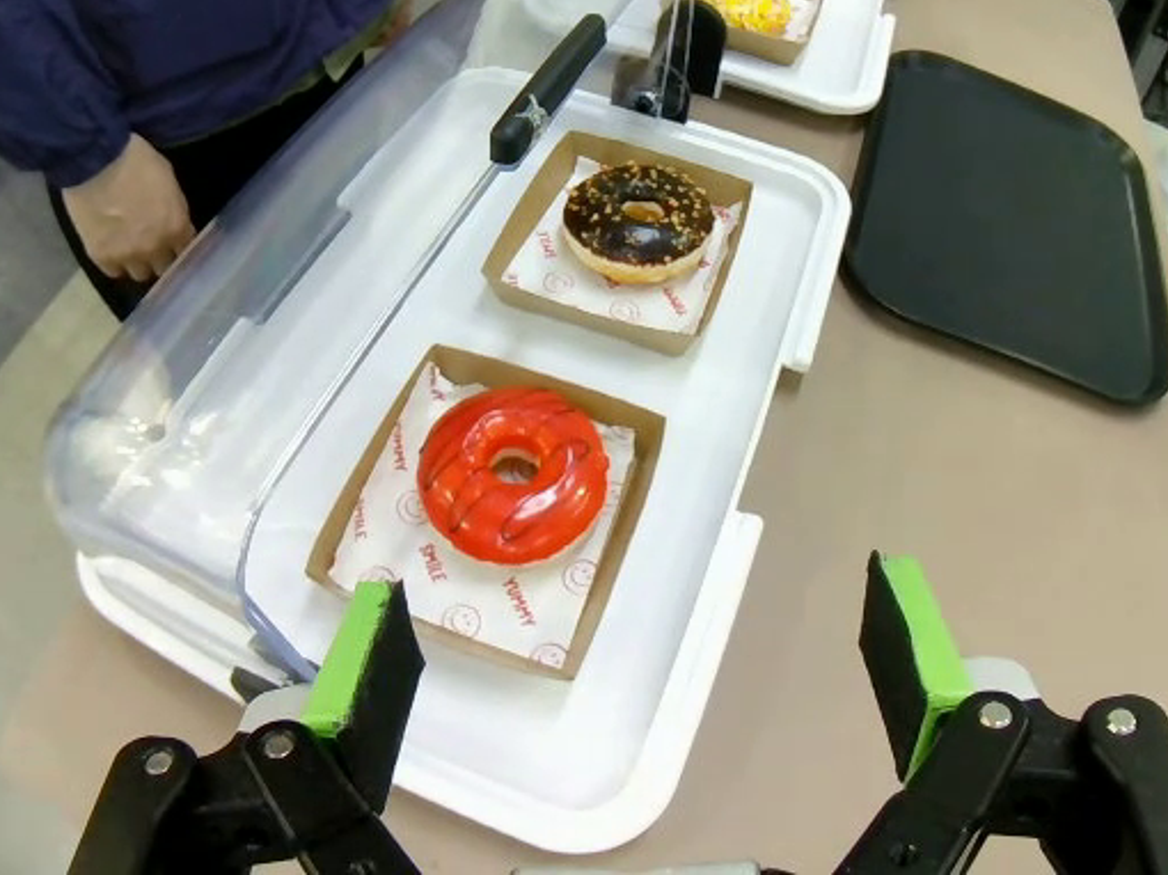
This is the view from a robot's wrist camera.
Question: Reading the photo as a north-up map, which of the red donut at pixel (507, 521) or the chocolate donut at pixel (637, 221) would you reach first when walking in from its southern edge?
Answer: The red donut.

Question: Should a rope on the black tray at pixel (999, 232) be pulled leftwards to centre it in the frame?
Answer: Yes.

